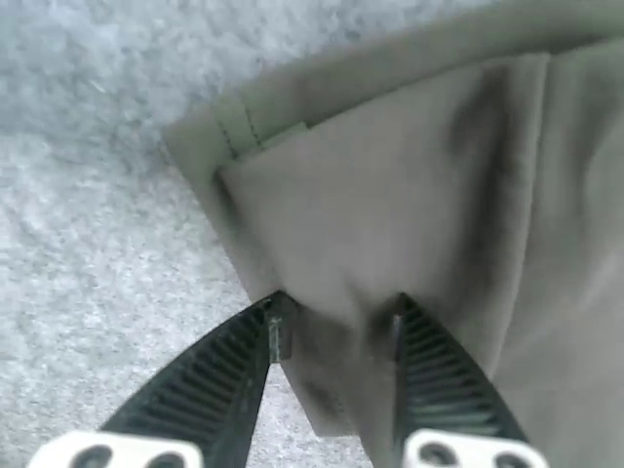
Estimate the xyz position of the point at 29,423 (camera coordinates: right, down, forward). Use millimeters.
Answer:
(-109, 71, 163)

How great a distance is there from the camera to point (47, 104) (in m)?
0.105

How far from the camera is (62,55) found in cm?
10.0

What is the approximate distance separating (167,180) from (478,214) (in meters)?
0.081

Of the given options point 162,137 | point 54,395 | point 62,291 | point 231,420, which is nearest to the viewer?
point 231,420

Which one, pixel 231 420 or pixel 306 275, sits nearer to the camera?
pixel 231 420

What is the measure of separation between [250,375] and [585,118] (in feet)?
0.319

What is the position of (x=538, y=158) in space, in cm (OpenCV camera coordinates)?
(5.4, -1.9, 10.9)

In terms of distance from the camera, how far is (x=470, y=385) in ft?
0.298

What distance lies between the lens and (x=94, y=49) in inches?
3.89

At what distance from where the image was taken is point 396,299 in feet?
0.410

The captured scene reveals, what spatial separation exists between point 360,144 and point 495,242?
0.045 metres

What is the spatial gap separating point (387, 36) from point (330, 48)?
0.042 feet

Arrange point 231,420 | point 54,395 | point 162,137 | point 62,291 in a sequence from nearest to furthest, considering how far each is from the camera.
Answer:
point 231,420 → point 162,137 → point 62,291 → point 54,395

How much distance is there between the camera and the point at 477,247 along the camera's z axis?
118mm

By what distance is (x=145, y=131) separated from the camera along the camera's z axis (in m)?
0.108

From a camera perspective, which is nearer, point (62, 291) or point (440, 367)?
point (440, 367)

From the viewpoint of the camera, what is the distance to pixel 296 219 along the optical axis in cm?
11.2

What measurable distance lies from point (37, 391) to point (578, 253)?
18.0 centimetres

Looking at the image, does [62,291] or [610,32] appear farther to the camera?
[62,291]

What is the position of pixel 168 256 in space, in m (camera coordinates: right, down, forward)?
(-0.044, 0.006, 0.125)

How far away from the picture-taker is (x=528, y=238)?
11.9 cm

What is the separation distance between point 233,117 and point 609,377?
141 millimetres
